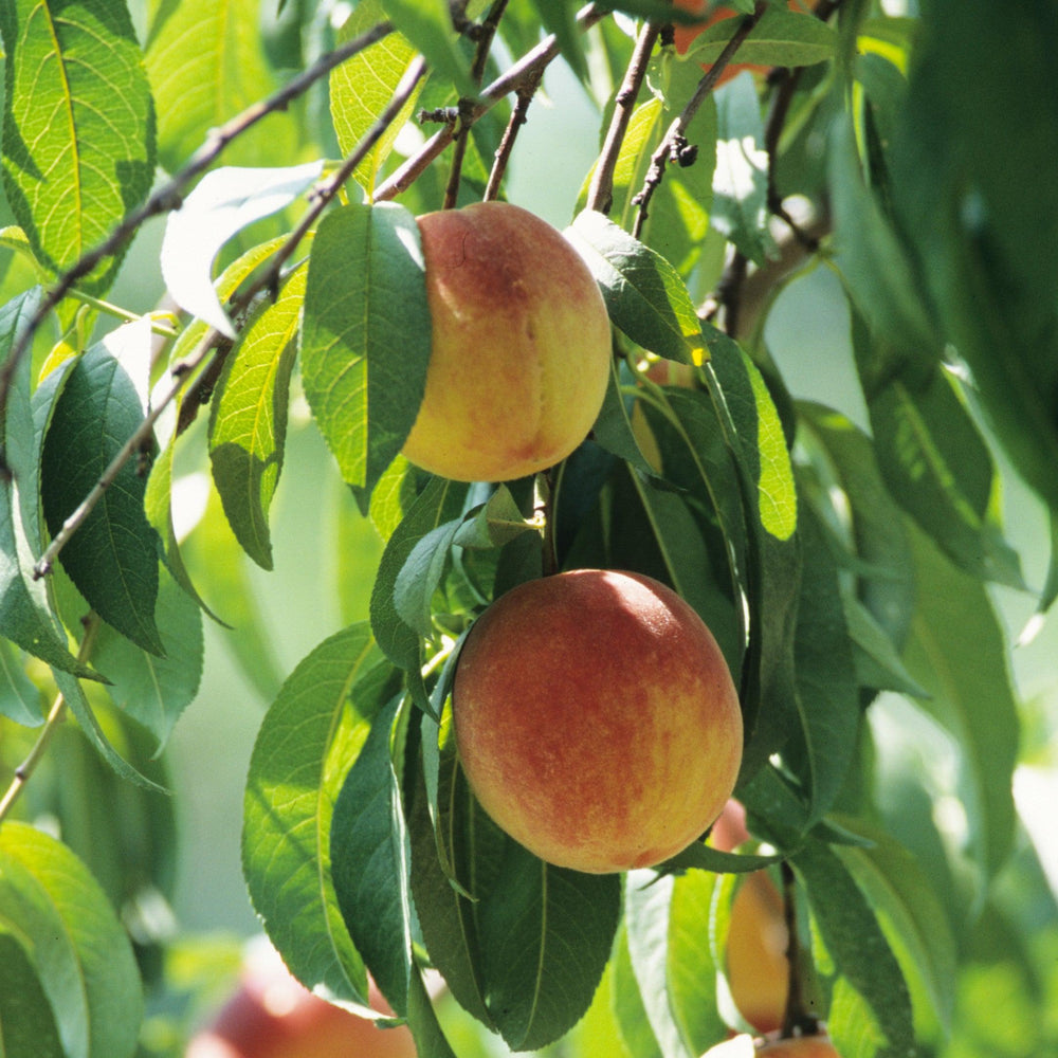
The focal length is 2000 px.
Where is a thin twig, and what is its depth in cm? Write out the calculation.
Pixel: (244, 298)
Endpoints: (33, 573), (422, 61)
Apparent span = √((422 - 33)² + (573 - 61)²) = 643 px
True span ≈ 14.0 cm
Depth = focal length × true span / apparent span = 2000 × 14.0 / 643 = 43.5 cm
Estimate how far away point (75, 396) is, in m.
0.506
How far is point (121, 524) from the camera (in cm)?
49.4
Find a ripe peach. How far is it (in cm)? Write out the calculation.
Pixel: (598, 719)
Endpoints: (528, 582), (666, 857)
Apparent span = √((666 - 528)² + (857 - 582)²) = 308 px
True span ≈ 7.1 cm
Depth = focal length × true span / apparent span = 2000 × 7.1 / 308 = 46.1 cm
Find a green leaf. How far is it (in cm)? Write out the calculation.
Pixel: (306, 805)
Endpoints: (296, 977), (325, 640)
Apparent span = √((325 - 296)² + (977 - 640)²) = 338 px
True span ≈ 9.3 cm
Depth = focal length × true span / apparent span = 2000 × 9.3 / 338 = 55.0 cm
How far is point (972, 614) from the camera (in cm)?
71.8
